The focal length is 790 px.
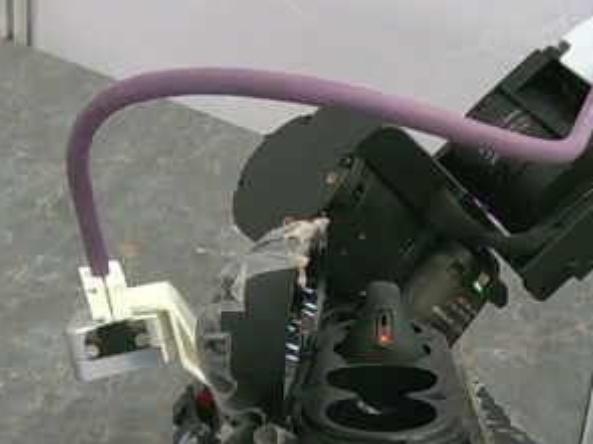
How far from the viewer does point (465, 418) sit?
0.373ft

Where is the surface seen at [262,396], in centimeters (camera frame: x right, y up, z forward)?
(-0.5, -2.5, 11.1)

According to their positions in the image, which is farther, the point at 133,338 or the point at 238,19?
the point at 238,19

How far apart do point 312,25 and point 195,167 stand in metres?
0.198

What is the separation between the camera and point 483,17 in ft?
2.472

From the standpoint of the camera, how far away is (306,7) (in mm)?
827

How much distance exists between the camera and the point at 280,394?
112 mm

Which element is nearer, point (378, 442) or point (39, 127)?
point (378, 442)

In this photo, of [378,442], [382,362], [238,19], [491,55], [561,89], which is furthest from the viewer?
[238,19]

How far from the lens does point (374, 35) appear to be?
0.805 meters

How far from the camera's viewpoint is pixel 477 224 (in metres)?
0.302

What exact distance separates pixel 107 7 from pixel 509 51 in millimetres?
450

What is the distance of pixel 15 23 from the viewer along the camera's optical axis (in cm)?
96.9

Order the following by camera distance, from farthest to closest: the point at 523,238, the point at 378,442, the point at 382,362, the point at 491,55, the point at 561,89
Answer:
the point at 491,55
the point at 561,89
the point at 523,238
the point at 382,362
the point at 378,442

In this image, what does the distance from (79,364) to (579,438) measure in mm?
368

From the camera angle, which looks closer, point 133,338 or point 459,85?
point 133,338

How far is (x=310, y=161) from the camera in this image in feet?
0.951

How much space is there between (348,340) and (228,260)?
0.515 metres

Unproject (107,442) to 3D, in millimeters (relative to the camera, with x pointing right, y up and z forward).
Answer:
(-108, -128, 460)

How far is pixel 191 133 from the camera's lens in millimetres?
824

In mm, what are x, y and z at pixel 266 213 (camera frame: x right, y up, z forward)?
(-10, 2, 291)

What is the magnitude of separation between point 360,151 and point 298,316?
0.170 m

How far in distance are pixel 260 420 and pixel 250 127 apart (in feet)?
2.553
